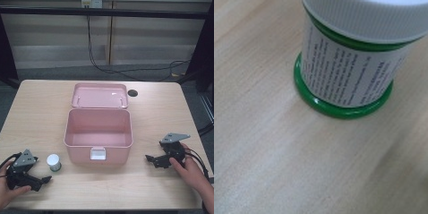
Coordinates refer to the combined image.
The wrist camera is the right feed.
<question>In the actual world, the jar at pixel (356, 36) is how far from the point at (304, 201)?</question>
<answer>distance from the jar at pixel (356, 36) to the point at (304, 201) is roughly 2.2 in</answer>
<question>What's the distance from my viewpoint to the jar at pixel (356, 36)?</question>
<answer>From the viewpoint of this photo, the jar at pixel (356, 36) is 3.0 in away.</answer>
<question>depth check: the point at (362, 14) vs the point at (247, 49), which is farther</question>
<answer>Between the point at (362, 14) and the point at (247, 49), the greater distance from the camera belongs to the point at (247, 49).</answer>
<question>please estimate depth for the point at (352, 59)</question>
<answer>Looking through the camera, the point at (352, 59) is about 3.4 in away.</answer>
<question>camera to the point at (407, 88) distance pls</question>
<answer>The camera is separated from the point at (407, 88) by 5.0 in.</answer>
